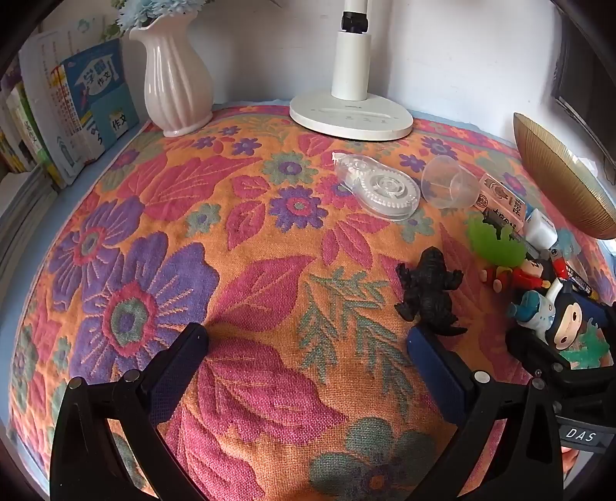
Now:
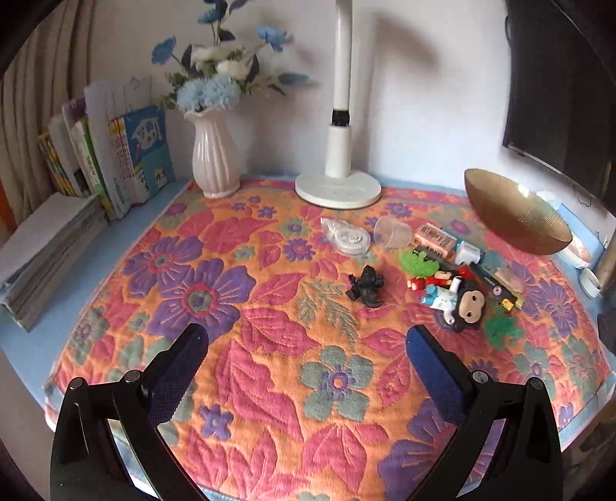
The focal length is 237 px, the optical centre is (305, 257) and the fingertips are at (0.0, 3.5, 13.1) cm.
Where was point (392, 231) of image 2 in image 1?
[452, 181]
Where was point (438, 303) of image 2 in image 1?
[535, 321]
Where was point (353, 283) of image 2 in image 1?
[406, 282]
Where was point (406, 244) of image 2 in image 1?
[470, 204]
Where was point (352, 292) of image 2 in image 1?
[407, 305]
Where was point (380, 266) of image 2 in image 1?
[439, 240]
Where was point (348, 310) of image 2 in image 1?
[396, 337]
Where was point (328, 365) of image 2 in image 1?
[361, 455]
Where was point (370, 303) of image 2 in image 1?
[439, 326]
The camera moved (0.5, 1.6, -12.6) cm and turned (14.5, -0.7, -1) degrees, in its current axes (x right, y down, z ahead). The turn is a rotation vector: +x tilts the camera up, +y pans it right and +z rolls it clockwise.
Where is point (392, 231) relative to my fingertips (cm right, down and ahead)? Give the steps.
In image 1: (452, 181)
Lens distortion: too large to triangulate
Depth by eye ≈ 28.2 cm
Right of the camera ≈ 11.0 cm
Down from the camera ≈ -3.2 cm
Offset = (right, down, depth) - fingertips = (11.0, -3.2, 28.2) - (0.0, 3.5, 13.1) = (11.0, -6.7, 15.1) cm
Between the fingers? no
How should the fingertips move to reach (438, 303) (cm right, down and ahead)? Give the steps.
In image 1: (535, 321)
Lens distortion: too large to triangulate
Depth by eye ≈ 19.7 cm
Right of the camera ≈ 12.6 cm
Down from the camera ≈ 4.3 cm
Offset = (right, down, depth) - fingertips = (12.6, 4.3, 19.7) - (0.0, 3.5, 13.1) = (12.6, 0.8, 6.6) cm
Between the fingers? no
